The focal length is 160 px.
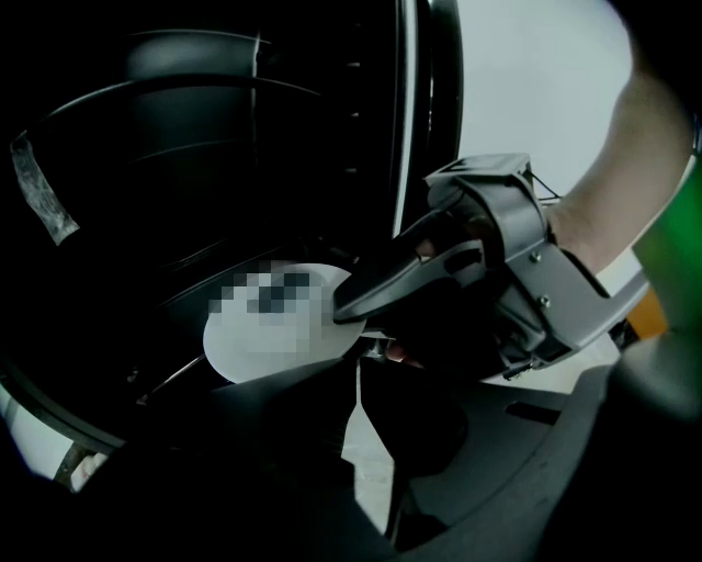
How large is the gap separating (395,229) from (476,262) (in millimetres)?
163

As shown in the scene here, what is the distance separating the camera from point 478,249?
71mm

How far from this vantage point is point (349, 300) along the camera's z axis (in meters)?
0.10

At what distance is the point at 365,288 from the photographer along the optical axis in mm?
97

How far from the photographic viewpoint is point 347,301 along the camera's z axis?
0.10 metres

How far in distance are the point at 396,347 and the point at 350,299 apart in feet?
0.15

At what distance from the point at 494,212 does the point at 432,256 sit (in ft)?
0.11

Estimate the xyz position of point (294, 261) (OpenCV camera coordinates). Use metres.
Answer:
(-0.111, -0.032, 0.290)

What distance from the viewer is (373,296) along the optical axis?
94 mm

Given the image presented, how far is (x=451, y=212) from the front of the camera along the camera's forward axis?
0.08 meters

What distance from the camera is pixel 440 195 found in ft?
0.29

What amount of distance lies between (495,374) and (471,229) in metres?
0.09

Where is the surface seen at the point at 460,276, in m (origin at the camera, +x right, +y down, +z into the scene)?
(0.057, -0.002, 0.083)

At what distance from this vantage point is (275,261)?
10.21 inches

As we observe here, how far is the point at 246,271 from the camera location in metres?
0.22

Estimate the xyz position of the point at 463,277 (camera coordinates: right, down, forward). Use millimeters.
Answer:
(60, -1, 83)
